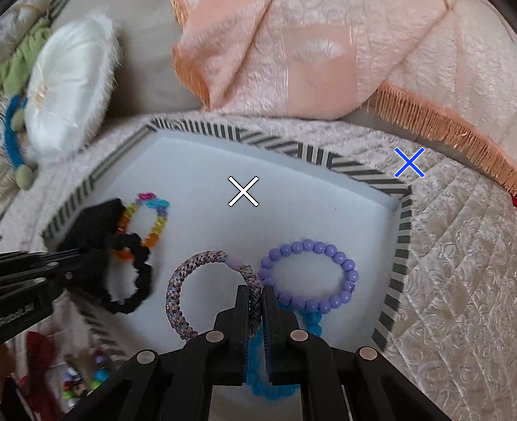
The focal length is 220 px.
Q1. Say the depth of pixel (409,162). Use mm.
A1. 239

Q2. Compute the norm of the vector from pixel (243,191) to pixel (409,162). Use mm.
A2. 219

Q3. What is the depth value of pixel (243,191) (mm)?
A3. 215

